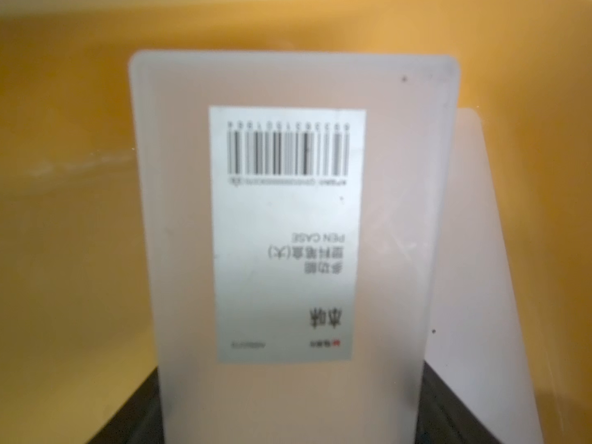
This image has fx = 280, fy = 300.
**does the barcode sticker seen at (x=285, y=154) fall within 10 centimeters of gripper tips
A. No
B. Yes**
B

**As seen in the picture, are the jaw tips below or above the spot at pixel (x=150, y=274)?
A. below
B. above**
A

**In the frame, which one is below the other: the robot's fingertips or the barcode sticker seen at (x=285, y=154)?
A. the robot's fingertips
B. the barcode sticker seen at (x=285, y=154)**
A

